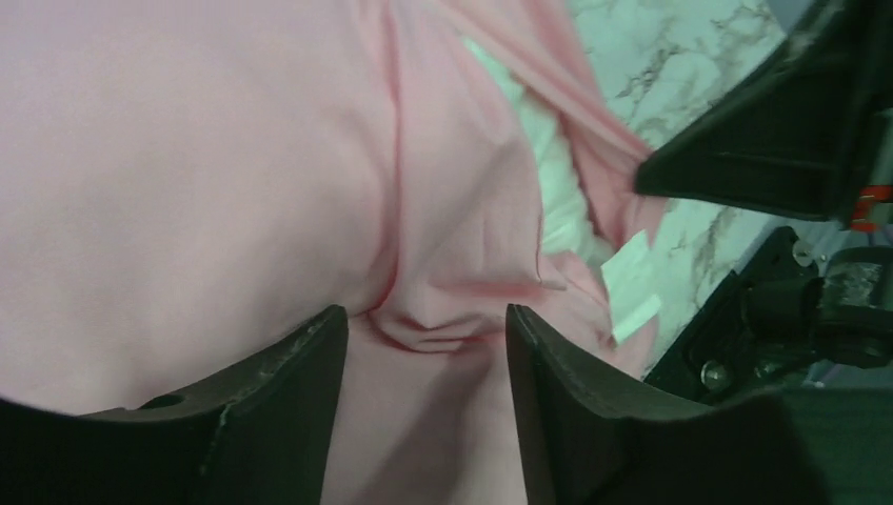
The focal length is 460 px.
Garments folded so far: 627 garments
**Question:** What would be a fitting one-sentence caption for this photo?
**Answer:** Robot grippers work with a piece of soft pink fabric on a marbled surface.

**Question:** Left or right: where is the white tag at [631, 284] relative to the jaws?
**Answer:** Right, no doubt.

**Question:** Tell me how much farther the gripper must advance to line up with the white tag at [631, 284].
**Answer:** The white tag at [631, 284] is 5.2 centimeters ahead.

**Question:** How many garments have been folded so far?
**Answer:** So far, 627 garments have been folded.

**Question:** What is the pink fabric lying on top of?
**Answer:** A marble-patterned surface

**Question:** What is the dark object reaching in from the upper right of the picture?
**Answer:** It is a black robotic gripper.

